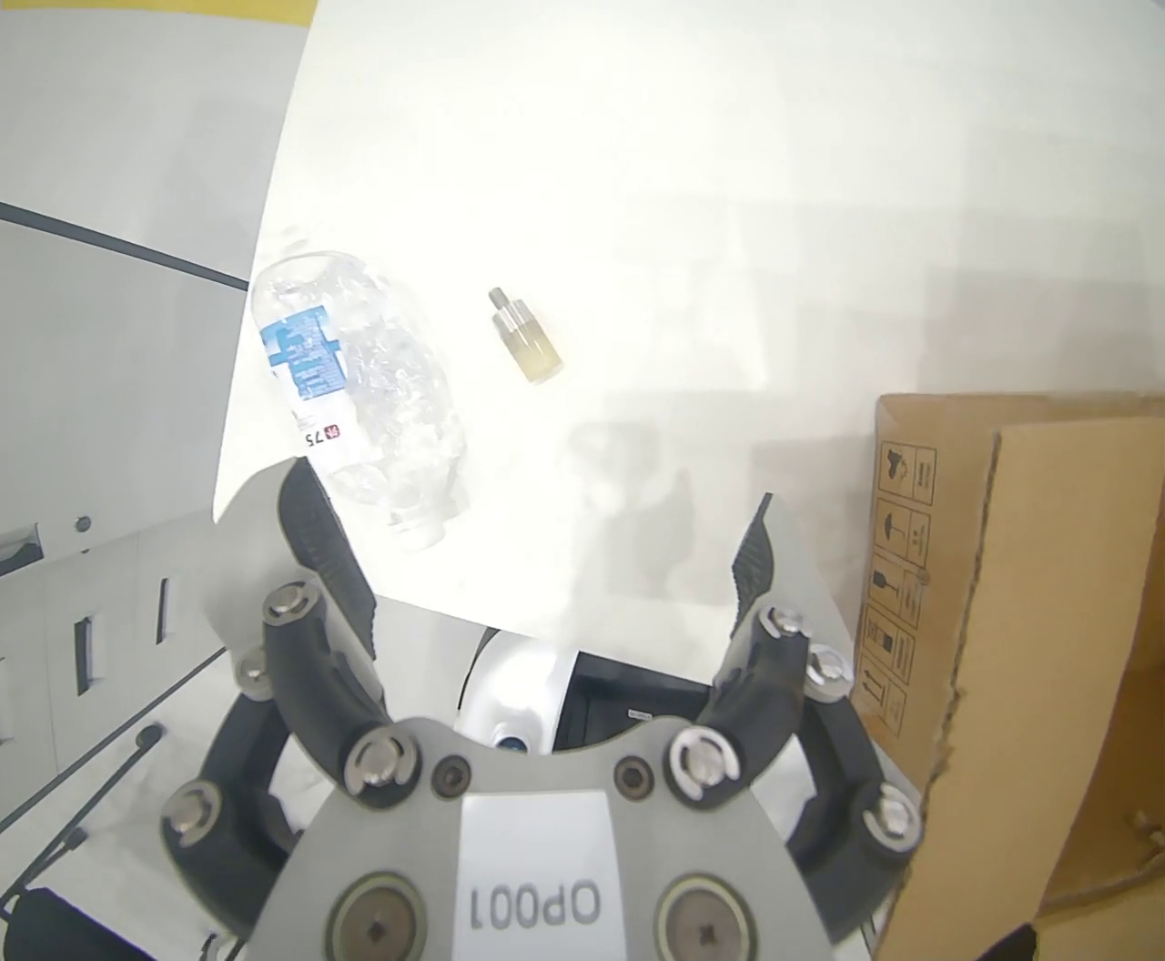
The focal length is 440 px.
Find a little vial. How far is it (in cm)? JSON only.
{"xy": [527, 343], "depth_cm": 27.1}
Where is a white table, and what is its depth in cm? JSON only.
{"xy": [637, 182], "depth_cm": 26.8}
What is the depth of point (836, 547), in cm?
30.2
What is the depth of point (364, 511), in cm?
30.5
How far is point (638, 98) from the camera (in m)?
0.259
